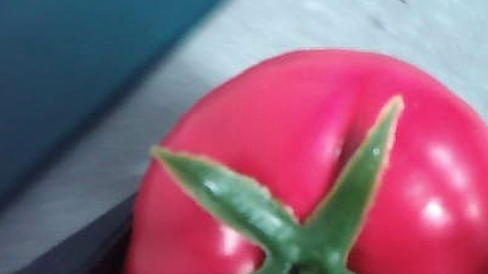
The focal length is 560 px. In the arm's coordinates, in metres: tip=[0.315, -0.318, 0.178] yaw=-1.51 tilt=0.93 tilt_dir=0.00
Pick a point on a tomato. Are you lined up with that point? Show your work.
Tomato: pixel (288, 122)
Spot straight below the gripper: (324, 198)
Gap right in the picture ≈ -0.009 m
Gap up in the picture ≈ 0.004 m
Picture right, in the arm's axes = (cos(yaw), sin(yaw)) = (cos(-1.51), sin(-1.51)) = (0.061, -0.998)
Picture up, in the arm's axes = (-sin(yaw), cos(yaw)) = (0.998, 0.061)
Move = gap right × picture right + gap up × picture up = -0.009 × (0.061, -0.998) + 0.004 × (0.998, 0.061) = (0.003, 0.009) m
New position = tip + move = (0.315, -0.318) + (0.003, 0.009) = (0.318, -0.309) m
Distance to move = √(0.003² + 0.009²) = 0.009 m
Lined up (within 0.02 m)? 0.009 < 0.02, so yes
